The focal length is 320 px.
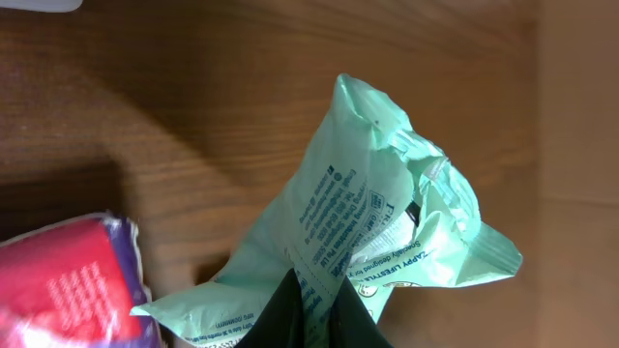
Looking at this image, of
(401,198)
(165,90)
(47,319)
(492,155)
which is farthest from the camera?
(492,155)

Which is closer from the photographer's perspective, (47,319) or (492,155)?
(47,319)

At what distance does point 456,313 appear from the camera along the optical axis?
0.493 m

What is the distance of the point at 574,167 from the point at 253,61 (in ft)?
2.110

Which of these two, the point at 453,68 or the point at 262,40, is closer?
the point at 262,40

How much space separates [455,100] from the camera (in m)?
0.461

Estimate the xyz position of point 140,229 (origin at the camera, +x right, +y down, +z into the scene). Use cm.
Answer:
(-12.1, 3.9, 22.0)

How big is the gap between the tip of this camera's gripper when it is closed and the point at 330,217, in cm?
2.6

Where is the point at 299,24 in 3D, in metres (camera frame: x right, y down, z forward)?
(-0.012, -0.140, 0.292)

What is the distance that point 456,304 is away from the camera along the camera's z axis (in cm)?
48.9

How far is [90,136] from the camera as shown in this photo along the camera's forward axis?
0.200 m

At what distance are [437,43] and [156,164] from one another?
390 mm

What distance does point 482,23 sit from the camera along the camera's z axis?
1.653ft

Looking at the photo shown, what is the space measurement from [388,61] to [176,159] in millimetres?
265

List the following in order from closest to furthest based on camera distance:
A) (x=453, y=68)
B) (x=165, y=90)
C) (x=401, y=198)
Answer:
1. (x=401, y=198)
2. (x=165, y=90)
3. (x=453, y=68)

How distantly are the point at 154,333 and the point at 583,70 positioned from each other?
745 mm

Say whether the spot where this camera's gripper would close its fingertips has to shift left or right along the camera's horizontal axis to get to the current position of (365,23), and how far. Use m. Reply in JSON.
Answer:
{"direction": "right", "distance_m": 0.059}

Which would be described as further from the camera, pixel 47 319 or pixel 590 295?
pixel 590 295

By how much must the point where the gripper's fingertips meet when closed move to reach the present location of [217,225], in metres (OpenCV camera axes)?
(-0.076, 0.008, 0.158)

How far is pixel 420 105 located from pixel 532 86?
37.2 centimetres

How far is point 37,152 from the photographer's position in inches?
7.28

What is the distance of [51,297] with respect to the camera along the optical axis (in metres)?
0.144

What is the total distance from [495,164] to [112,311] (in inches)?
23.06

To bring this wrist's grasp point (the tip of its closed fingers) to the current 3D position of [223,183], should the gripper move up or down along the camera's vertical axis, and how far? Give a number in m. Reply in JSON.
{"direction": "up", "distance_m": 0.027}

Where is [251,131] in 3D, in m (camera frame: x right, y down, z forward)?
(-0.051, -0.036, 0.268)

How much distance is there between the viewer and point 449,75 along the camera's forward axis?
1.474 feet

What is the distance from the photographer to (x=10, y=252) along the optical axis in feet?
0.466
